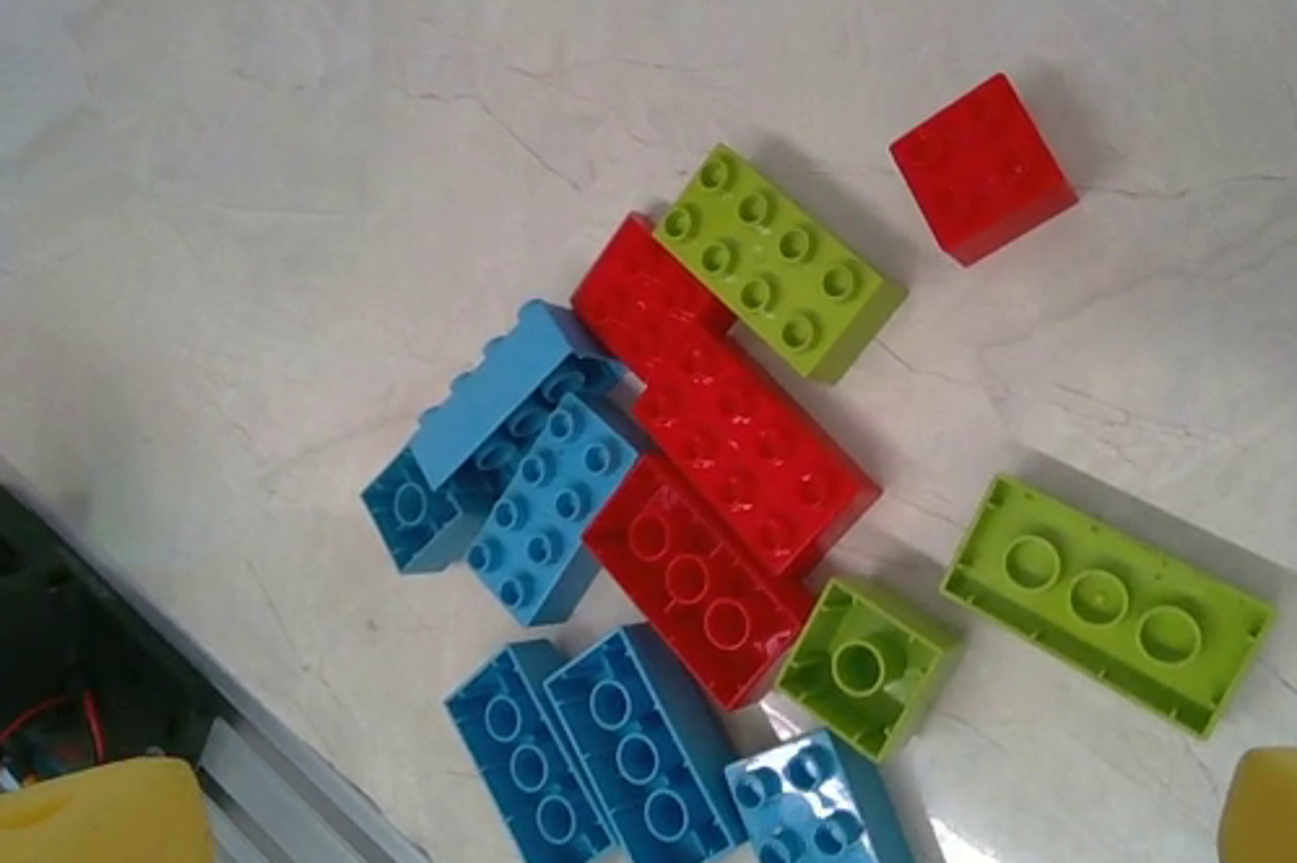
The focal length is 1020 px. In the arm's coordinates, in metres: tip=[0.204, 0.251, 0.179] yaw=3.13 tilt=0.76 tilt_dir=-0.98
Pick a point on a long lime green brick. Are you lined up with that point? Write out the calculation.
Long lime green brick: at (1108, 604)
Where the gripper would land, going straight down: (1043, 662)
Gap right in the picture ≈ 0.014 m
Gap up in the picture ≈ 0.012 m
Picture right, in the arm's axes = (cos(yaw), sin(yaw)) = (cos(3.13), sin(3.13)) = (-1.000, 0.012)
Picture up, in the arm's axes = (-sin(yaw), cos(yaw)) = (-0.012, -1.000)
Move = gap right · picture right + gap up · picture up = 0.014 · (-1.000, 0.012) + 0.012 · (-0.012, -1.000) = (-0.014, -0.012) m
Target = tip + move = (0.204, 0.251) + (-0.014, -0.012) = (0.190, 0.239) m
Length of the move = √((-0.014)² + (-0.012)²) = 0.018 m
Lined up (within 0.02 m)? 0.018 < 0.02, so yes
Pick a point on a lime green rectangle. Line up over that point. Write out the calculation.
Lime green rectangle: at (781, 263)
Where the gripper would land, going straight down: (1043, 662)
Gap right in the picture ≈ -0.058 m
Gap up in the picture ≈ 0.098 m
Picture right, in the arm's axes = (cos(yaw), sin(yaw)) = (cos(3.13), sin(3.13)) = (-1.000, 0.012)
Picture up, in the arm's axes = (-sin(yaw), cos(yaw)) = (-0.012, -1.000)
Move = gap right · picture right + gap up · picture up = -0.058 · (-1.000, 0.012) + 0.098 · (-0.012, -1.000) = (0.057, -0.099) m
Target = tip + move = (0.204, 0.251) + (0.057, -0.099) = (0.261, 0.152) m
Length of the move = √(0.057² + (-0.099)²) = 0.114 m
Lined up to begin with (within 0.02 m)? 0.114 ≥ 0.02, so no
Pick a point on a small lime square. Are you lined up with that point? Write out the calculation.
Small lime square: at (869, 664)
Where the gripper would land, going straight down: (1043, 662)
Gap right in the picture ≈ -0.042 m
Gap up in the picture ≈ -0.001 m
Picture right, in the arm's axes = (cos(yaw), sin(yaw)) = (cos(3.13), sin(3.13)) = (-1.000, 0.012)
Picture up, in the arm's axes = (-sin(yaw), cos(yaw)) = (-0.012, -1.000)
Move = gap right · picture right + gap up · picture up = -0.042 · (-1.000, 0.012) + (-0.001) · (-0.012, -1.000) = (0.042, 0.000) m
Target = tip + move = (0.204, 0.251) + (0.042, 0.000) = (0.246, 0.251) m
Length of the move = √(0.042² + 0.000²) = 0.042 m
Lined up (within 0.02 m)? 0.042 ≥ 0.02, so no
